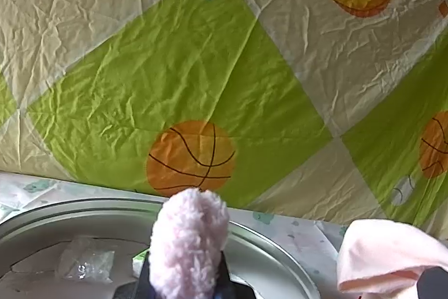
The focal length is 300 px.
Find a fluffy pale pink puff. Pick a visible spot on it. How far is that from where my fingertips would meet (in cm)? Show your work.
Where the fingertips would meet: at (183, 263), depth ≈ 13.1 cm
Fluffy pale pink puff: at (188, 240), depth ≈ 10.0 cm
Ahead = object depth - fingertip depth = 10.0 - 13.1 = -3.1 cm
Right of the fingertips ≈ 0.2 cm
Down from the fingertips ≈ -1.6 cm
Distance = √(ahead² + right² + down²) = √((-3.1)² + 0.2² + (-1.6)²) = 3.5 cm
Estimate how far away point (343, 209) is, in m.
0.53
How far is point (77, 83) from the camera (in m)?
0.44
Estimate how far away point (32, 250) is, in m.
0.26
